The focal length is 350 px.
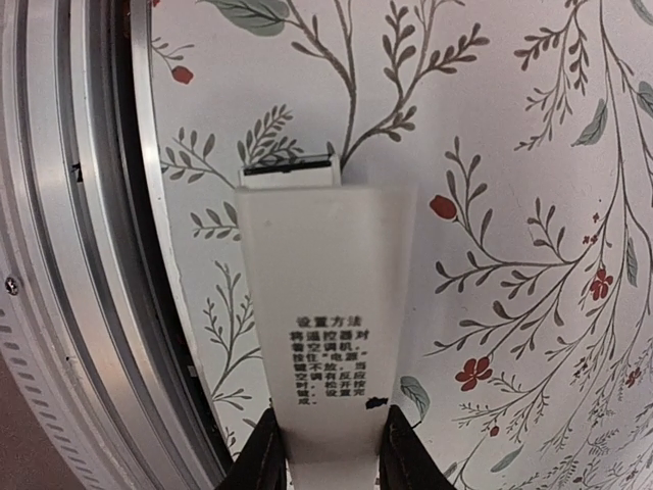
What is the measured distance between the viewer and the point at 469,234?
0.121 metres

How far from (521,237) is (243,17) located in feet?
0.426

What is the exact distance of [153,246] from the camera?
136 millimetres

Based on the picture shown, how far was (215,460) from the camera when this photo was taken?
0.551ft

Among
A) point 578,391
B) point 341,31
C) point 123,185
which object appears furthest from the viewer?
point 578,391

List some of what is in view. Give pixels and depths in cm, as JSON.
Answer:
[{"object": "thin white cover strip", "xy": [327, 306], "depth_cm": 6.1}]

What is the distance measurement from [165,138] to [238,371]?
0.325 ft

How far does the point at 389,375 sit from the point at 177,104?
0.358 feet

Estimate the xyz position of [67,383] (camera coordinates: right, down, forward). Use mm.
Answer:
(-146, 79, 147)

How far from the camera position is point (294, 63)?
0.345 feet

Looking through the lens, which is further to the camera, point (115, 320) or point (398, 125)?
point (115, 320)

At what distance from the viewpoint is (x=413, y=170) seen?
4.52 inches

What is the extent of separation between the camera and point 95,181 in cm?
11.7

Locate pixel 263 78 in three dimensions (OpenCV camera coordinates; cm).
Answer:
(-2.2, -5.5, 10.7)

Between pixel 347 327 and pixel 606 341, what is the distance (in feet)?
0.532

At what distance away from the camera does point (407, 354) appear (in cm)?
13.6

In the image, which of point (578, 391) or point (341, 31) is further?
point (578, 391)

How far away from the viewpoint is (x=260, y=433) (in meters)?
0.077
